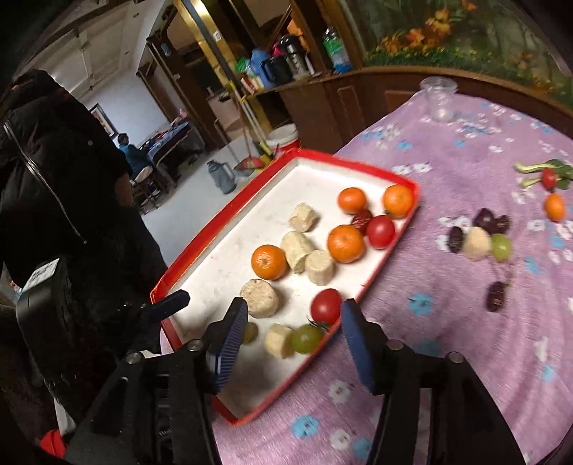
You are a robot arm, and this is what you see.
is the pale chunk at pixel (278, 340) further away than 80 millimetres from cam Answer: Yes.
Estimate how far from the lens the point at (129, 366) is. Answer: 60 millimetres.
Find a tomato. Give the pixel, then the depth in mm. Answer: (325, 307), 169 millimetres
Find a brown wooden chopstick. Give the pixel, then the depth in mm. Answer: This image doesn't seem to have a brown wooden chopstick in it.
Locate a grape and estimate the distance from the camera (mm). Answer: (306, 338), 164 millimetres
